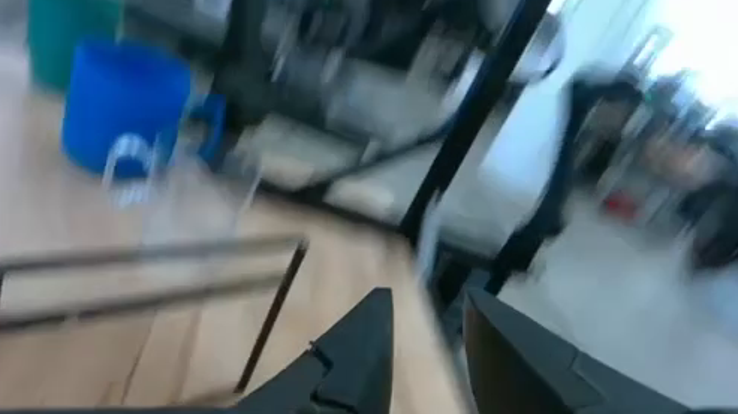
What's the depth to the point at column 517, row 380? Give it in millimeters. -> approx. 70 mm
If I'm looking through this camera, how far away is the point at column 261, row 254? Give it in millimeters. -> approx. 404 mm
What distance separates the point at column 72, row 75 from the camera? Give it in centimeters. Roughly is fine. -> approx. 40 cm
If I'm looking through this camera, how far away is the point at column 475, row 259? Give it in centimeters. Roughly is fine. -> approx. 101 cm
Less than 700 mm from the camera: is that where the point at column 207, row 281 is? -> yes
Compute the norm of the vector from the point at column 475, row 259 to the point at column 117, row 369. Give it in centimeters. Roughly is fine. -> approx. 75 cm
